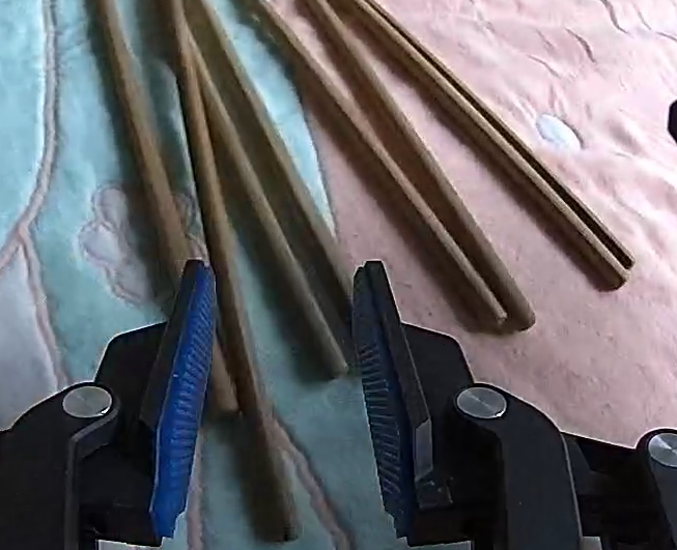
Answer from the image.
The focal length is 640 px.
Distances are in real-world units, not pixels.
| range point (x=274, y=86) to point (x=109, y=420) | 17.2 centimetres. |
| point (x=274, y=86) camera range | 22.5 centimetres. |
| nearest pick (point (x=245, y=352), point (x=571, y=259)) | Point (x=245, y=352). |
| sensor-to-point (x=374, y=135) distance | 22.4 centimetres. |
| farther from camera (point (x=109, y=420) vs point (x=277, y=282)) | Point (x=277, y=282). |
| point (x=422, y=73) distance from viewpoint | 24.3 centimetres. |
